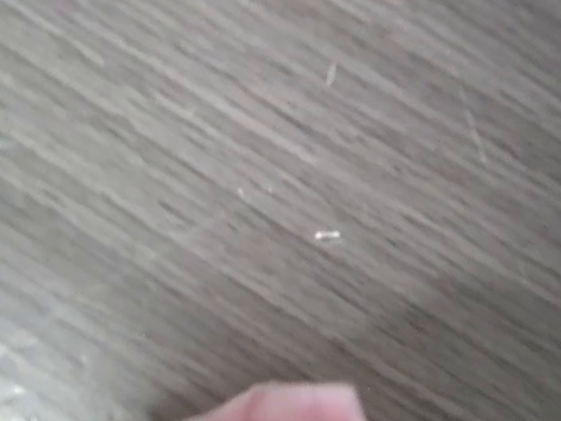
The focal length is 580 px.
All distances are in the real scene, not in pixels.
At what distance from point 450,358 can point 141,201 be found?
0.056 m

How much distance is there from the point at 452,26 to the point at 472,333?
4.6cm

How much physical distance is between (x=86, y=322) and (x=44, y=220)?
1.7cm

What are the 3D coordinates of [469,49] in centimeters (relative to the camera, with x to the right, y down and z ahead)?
(3.1, -2.4, 9.4)

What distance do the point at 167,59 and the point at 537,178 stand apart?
0.205 ft

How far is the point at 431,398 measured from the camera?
93mm

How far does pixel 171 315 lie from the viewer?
95 millimetres

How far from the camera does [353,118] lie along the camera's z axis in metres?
0.094

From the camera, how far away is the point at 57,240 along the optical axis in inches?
3.75

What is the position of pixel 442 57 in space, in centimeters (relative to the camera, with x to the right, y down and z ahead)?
(2.6, -2.3, 9.4)

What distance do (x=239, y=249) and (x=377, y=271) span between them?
23mm

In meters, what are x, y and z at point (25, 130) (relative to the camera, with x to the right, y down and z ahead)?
(-0.041, -0.012, 0.096)

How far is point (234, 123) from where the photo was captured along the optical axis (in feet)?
0.310

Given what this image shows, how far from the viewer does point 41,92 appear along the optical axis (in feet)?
0.314

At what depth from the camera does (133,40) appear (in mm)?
95

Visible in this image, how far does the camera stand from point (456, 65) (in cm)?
9.4

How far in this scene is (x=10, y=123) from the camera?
9.6cm

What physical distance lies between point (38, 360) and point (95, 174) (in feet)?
0.098
